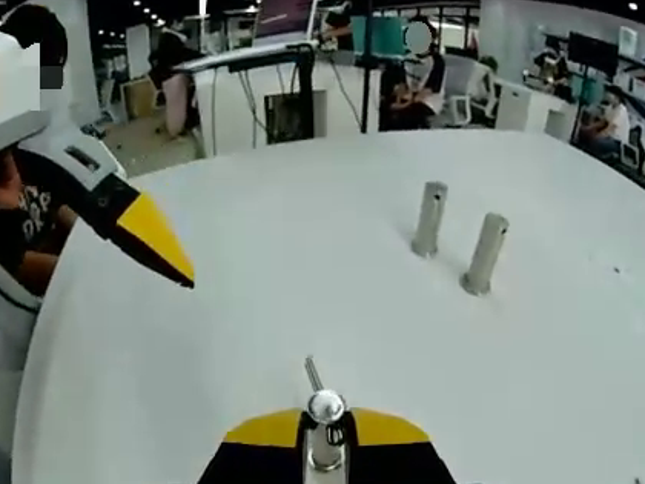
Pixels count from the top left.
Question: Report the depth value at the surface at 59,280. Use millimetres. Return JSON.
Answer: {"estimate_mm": 256}

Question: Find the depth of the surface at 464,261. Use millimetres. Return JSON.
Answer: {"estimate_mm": 278}

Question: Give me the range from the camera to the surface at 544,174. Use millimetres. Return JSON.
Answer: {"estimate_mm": 491}

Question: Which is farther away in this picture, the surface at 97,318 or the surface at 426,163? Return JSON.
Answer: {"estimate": "surface at 426,163"}

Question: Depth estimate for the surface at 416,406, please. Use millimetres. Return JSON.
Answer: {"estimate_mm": 165}

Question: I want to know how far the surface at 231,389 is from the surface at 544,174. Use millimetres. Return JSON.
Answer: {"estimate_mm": 602}

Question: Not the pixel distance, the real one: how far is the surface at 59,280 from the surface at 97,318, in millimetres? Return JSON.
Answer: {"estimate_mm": 101}

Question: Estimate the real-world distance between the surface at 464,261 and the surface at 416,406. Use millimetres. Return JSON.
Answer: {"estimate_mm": 156}

